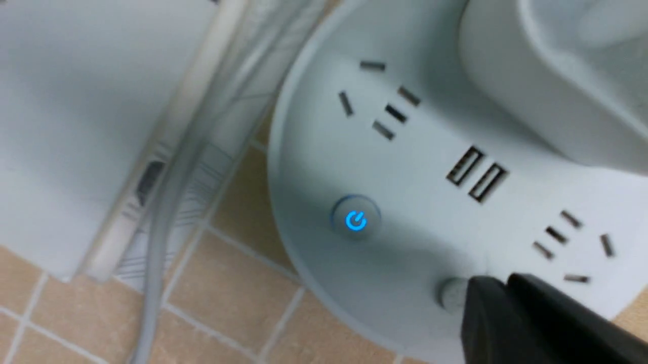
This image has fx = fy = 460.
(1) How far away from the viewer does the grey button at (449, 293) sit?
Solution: approx. 15.5 centimeters
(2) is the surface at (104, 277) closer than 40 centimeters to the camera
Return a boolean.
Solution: true
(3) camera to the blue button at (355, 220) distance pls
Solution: approx. 15.3 centimeters
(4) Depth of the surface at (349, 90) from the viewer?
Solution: approx. 14.6 centimeters
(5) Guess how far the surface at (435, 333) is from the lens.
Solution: approx. 16.0 centimeters
